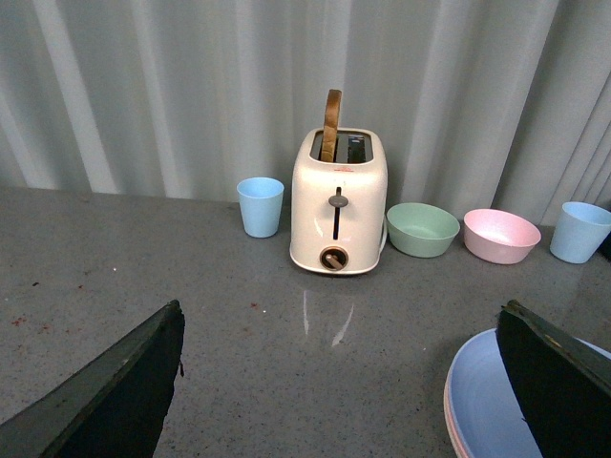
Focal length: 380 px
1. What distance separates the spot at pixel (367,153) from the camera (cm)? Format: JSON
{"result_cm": 55.7}
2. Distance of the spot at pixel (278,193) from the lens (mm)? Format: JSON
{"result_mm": 658}
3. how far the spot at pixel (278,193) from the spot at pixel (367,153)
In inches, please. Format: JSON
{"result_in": 7.0}
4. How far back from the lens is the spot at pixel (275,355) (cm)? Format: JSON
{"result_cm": 43.9}
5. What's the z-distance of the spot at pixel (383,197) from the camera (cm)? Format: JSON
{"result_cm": 50.4}
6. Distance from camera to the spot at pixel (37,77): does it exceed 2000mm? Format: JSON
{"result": false}
